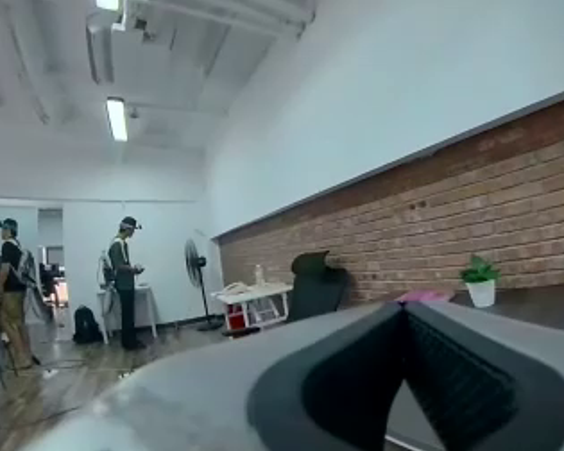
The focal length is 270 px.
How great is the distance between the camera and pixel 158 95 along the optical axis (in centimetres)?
292.9

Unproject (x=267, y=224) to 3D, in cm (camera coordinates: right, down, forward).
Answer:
(-14.4, -0.8, 286.7)

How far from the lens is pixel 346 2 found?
4.316ft

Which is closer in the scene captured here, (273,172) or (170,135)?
(273,172)

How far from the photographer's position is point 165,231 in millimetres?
4299

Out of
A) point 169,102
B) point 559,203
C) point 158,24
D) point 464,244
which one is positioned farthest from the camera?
point 169,102

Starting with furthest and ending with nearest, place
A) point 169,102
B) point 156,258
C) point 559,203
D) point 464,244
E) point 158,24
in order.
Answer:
point 156,258 > point 169,102 > point 158,24 > point 464,244 > point 559,203

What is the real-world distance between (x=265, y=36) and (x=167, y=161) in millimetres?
2764

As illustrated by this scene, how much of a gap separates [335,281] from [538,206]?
1223mm

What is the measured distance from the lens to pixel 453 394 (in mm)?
74

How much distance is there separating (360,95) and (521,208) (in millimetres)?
979

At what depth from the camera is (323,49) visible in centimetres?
156.4

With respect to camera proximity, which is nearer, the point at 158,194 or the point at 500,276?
the point at 500,276

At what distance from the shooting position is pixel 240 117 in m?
3.085

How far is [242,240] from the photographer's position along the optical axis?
3.678 metres

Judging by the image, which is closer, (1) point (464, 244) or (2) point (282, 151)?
(1) point (464, 244)

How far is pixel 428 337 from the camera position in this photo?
3.54 inches

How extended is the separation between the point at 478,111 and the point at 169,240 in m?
4.348

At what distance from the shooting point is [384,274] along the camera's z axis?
145.2cm

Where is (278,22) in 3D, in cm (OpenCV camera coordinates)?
(-14.1, -150.5, 176.0)

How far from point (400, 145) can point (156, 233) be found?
3.984 metres

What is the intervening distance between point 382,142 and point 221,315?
3888 mm

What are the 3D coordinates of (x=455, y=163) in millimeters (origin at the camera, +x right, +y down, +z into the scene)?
(723, -245, 959)
